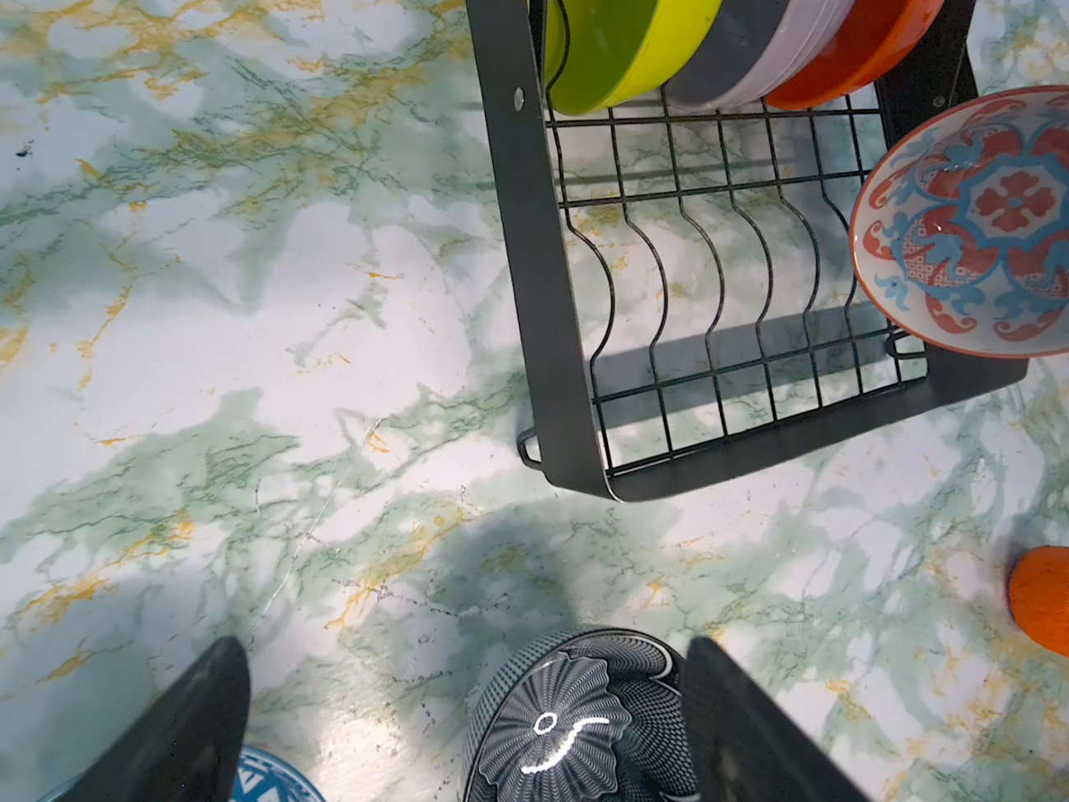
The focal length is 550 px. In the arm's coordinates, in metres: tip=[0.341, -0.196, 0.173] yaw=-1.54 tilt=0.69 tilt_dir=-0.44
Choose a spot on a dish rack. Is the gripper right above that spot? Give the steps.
Dish rack: pixel (711, 353)
Where the gripper would land: (325, 526)
Error right in the picture ≈ 0.216 m
Error up in the picture ≈ 0.080 m
Picture right, in the arm's axes = (cos(yaw), sin(yaw)) = (cos(-1.54), sin(-1.54)) = (0.031, -1.000)
Picture up, in the arm's axes = (-sin(yaw), cos(yaw)) = (1.000, 0.031)
Move = error right * picture right + error up * picture up = 0.216 * (0.031, -1.000) + 0.080 * (1.000, 0.031) = (0.087, -0.214) m
Target = tip + move = (0.341, -0.196) + (0.087, -0.214) = (0.428, -0.410) m
Length of the move = sqrt(0.087^2 + (-0.214)^2) = 0.231 m
Lined up (within 0.02 m)? 0.231 >= 0.02, so no
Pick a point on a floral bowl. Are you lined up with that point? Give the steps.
Floral bowl: pixel (1008, 257)
Where the gripper would land: (325, 526)
Error right in the picture ≈ 0.301 m
Error up in the picture ≈ 0.114 m
Picture right, in the arm's axes = (cos(yaw), sin(yaw)) = (cos(-1.54), sin(-1.54)) = (0.031, -1.000)
Picture up, in the arm's axes = (-sin(yaw), cos(yaw)) = (1.000, 0.031)
Move = error right * picture right + error up * picture up = 0.301 * (0.031, -1.000) + 0.114 * (1.000, 0.031) = (0.123, -0.297) m
Target = tip + move = (0.341, -0.196) + (0.123, -0.297) = (0.464, -0.493) m
Length of the move = sqrt(0.123^2 + (-0.297)^2) = 0.321 m
Lined up (within 0.02 m)? 0.321 >= 0.02, so no
